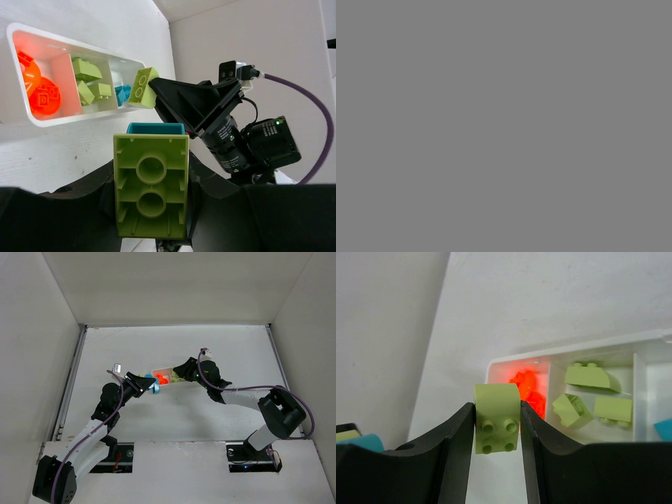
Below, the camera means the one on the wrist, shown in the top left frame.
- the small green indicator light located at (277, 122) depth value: 28.9 cm
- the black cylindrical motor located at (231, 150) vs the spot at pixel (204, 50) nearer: the black cylindrical motor located at (231, 150)
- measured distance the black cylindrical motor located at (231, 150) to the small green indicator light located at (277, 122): 7.6 cm
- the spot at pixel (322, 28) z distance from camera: 70.0 cm
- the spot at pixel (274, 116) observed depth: 75.8 cm
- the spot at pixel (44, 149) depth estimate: 26.3 cm
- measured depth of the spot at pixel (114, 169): 9.1 cm
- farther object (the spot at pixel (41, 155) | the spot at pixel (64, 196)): the spot at pixel (41, 155)
